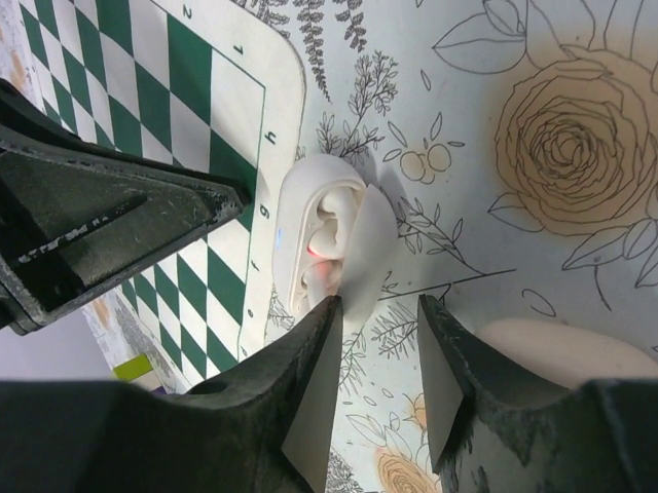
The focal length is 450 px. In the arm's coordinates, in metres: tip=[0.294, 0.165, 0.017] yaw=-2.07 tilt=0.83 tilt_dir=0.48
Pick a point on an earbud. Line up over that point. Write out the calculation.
Earbud: pixel (336, 210)
Going straight down, the gripper lands at: (405, 290)
Gap right in the image ~ -0.012 m
Gap up in the image ~ 0.033 m
Image right, in the arm's axes = (cos(yaw), sin(yaw)) = (cos(-2.07), sin(-2.07)) = (-0.479, -0.878)
Image up, in the arm's axes = (-sin(yaw), cos(yaw)) = (0.878, -0.479)
Move = gap right * image right + gap up * image up = -0.012 * (-0.479, -0.878) + 0.033 * (0.878, -0.479) = (0.035, -0.005) m
Goal = tip + move = (0.294, 0.165) + (0.035, -0.005) = (0.329, 0.160) m
Distance to move = sqrt(0.035**2 + (-0.005)**2) = 0.035 m
Lined up before the move (within 0.02 m)? 0.035 >= 0.02, so no
